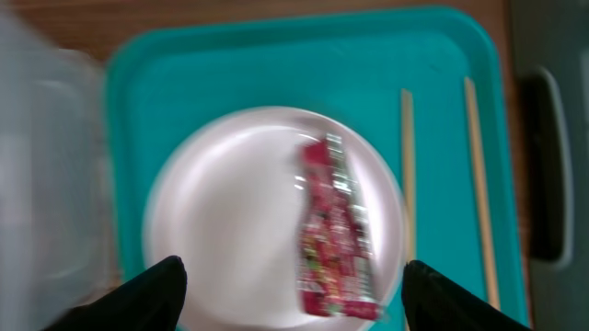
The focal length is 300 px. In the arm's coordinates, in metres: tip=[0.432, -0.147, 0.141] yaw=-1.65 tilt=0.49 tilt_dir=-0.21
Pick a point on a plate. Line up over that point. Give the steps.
Plate: at (225, 207)
Going straight down, the gripper lands at: (280, 213)
Gap right in the picture: about -0.043 m
Gap up in the picture: about 0.005 m
Picture right, in the arm's axes = (cos(yaw), sin(yaw)) = (cos(-1.65), sin(-1.65)) = (-0.079, -0.997)
Picture up, in the arm's axes = (-sin(yaw), cos(yaw)) = (0.997, -0.079)
Move = gap right * picture right + gap up * picture up = -0.043 * (-0.079, -0.997) + 0.005 * (0.997, -0.079) = (0.008, 0.042) m
Target = tip + move = (0.432, -0.147) + (0.008, 0.042) = (0.440, -0.105) m
Length of the move = sqrt(0.008^2 + 0.042^2) = 0.043 m
Lined up already (within 0.02 m)? 0.043 >= 0.02, so no
